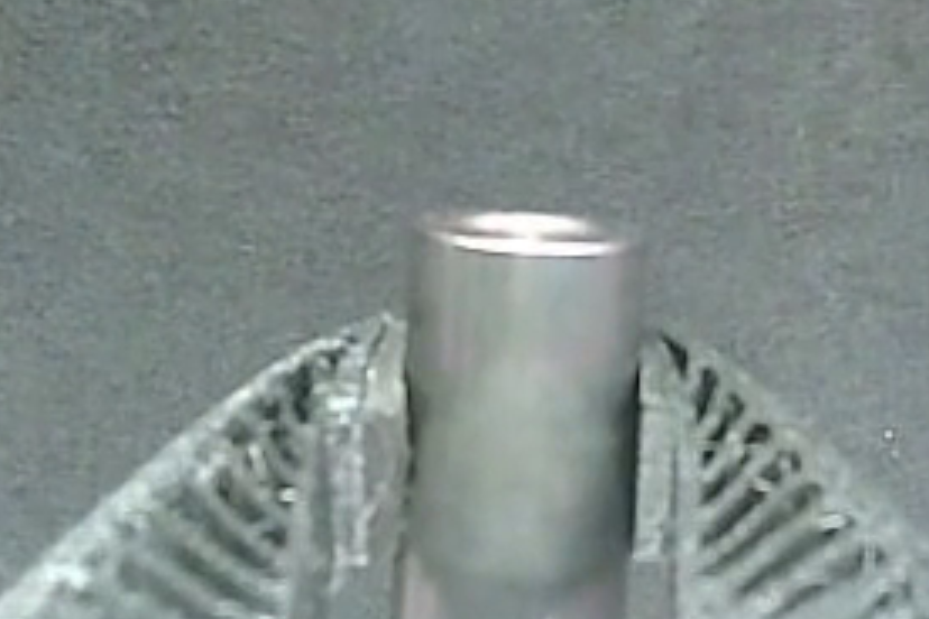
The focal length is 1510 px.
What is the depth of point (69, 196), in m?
0.262
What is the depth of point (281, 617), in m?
0.096
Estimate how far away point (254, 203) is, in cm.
26.5
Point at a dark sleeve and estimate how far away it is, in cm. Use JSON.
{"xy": [513, 459], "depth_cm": 12.5}
